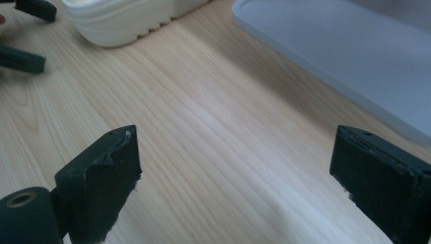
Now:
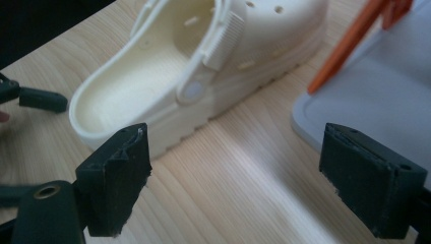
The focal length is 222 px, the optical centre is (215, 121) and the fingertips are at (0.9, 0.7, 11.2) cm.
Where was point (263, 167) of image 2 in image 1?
[214, 49]
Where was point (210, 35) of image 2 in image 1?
out of view
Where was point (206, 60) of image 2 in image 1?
out of view
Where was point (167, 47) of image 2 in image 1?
out of view
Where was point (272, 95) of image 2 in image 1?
[221, 4]
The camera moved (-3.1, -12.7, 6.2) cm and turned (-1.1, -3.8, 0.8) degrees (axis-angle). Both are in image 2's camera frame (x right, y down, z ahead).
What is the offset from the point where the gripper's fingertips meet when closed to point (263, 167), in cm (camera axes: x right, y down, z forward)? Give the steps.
Same point in image 1: (214, 49)
Lens distortion: small
With the camera's turn undone = (214, 49) rotated by (1.1, 3.8, -0.8) degrees = (228, 44)
Shift in y = 44 - 167 = -123 px
Pixels from centre = 44 - 121 = -77 px
Depth = (focal length × move down - pixels from centre × move ahead) / shift = (222 × (-12.7) - (-77) × 6.2) / (-123) = (-2819.4 - (-477.4)) / (-123) = -2342 / (-123) = 19.0 cm
Right of the camera = (x - centre x) × depth / focal length = (263 - 215) × 19.0 / 222 = 4.1 cm
Down from the camera = (y - centre y) × depth / focal length = (167 - 121) × 19.0 / 222 = 3.9 cm
From the fingertips = (right, down, depth) - fingertips = (4.1, 3.9, 19.0) - (0.9, 0.7, 11.2) = (3.2, 3.2, 7.8) cm
Between the fingers? no
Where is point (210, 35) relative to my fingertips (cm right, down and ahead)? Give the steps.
Same point in image 1: out of view, so can't triangulate
Estimated depth ≈ 14.1 cm
Right of the camera = (x - centre x) × depth / focal length = (210 - 215) × 14.1 / 222 = -0.3 cm
Down from the camera = (y - centre y) × depth / focal length = (35 - 121) × 14.1 / 222 = -5.5 cm
From the fingertips = (right, down, depth) - fingertips = (-0.3, -5.5, 14.1) - (0.9, 0.7, 11.2) = (-1.2, -6.2, 2.9) cm
Between the fingers? no
